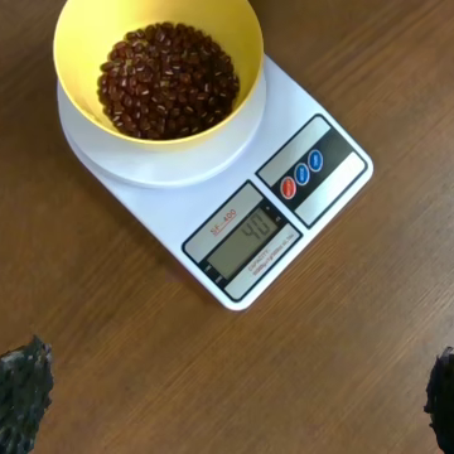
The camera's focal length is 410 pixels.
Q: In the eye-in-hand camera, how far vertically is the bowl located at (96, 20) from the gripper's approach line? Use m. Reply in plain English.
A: A correction of 0.077 metres up.
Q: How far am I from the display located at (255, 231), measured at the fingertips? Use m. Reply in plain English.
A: It's 0.195 metres.
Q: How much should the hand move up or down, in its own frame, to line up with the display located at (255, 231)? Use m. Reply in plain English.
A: For the arm to point straight at the display located at (255, 231), its up/down shift in the gripper's own frame is 0.056 metres down.
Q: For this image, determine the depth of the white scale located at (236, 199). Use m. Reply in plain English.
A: The camera is 0.287 metres from the white scale located at (236, 199).
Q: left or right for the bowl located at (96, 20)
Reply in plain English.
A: Left!
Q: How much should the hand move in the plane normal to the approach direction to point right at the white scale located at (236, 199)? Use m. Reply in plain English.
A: The alignment correction needed for the white scale located at (236, 199) in the tool frame is 0.007 metres to the left and 0.036 metres down.
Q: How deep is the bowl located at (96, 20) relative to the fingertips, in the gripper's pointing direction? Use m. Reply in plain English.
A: Estimated 0.214 metres.
